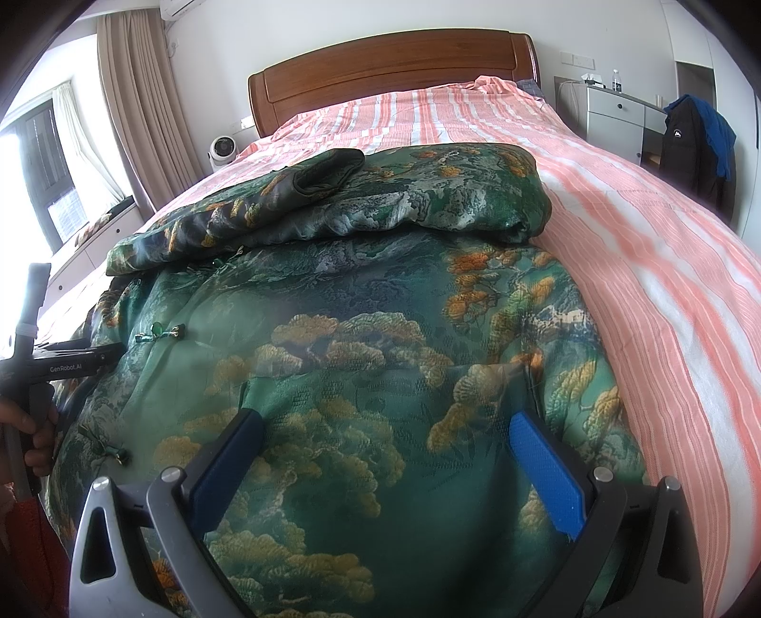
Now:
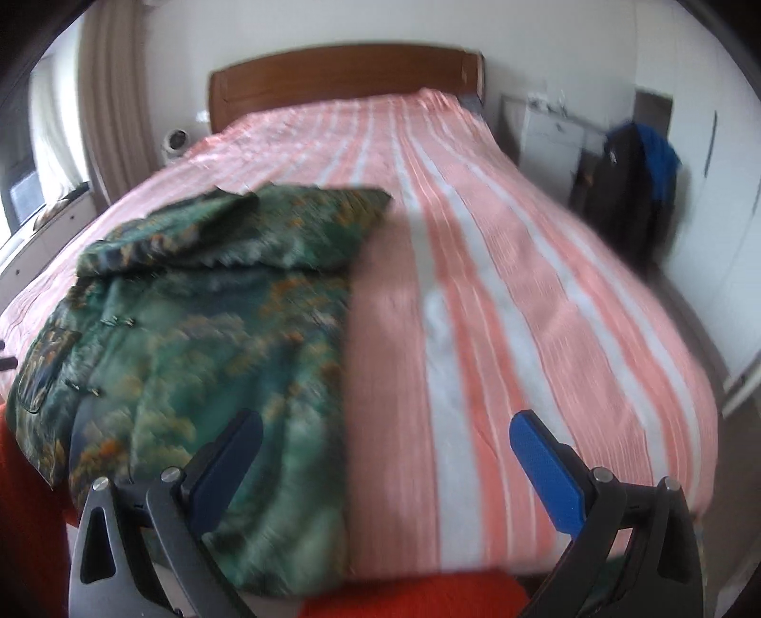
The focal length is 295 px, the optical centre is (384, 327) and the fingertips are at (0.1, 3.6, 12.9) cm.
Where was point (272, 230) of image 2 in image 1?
[416, 181]
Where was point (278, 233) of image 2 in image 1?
[429, 182]
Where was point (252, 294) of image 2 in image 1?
[411, 274]
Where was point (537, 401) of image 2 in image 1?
out of view
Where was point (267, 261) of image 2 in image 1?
[425, 219]
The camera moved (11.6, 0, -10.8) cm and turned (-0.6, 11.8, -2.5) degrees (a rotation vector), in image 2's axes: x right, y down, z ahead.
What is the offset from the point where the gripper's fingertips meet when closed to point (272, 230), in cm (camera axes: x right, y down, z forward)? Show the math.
Same point in image 1: (416, 181)
Lens distortion: too large to triangulate
Estimated depth ≈ 30.5 cm
Right of the camera ≈ -12.7 cm
Down from the camera ≈ -11.0 cm
Offset = (right, down, depth) − fingertips = (-12.7, -11.0, 30.5) − (0.1, 3.6, 12.9) = (-12.8, -14.6, 17.6) cm
Between the fingers? no
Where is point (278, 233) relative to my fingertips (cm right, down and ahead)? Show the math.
Same point in image 1: (429, 182)
Lens distortion: too large to triangulate
Estimated depth ≈ 30.0 cm
Right of the camera ≈ -11.8 cm
Down from the camera ≈ -10.5 cm
Offset = (right, down, depth) − fingertips = (-11.8, -10.5, 30.0) − (0.1, 3.6, 12.9) = (-11.9, -14.1, 17.1) cm
Between the fingers? no
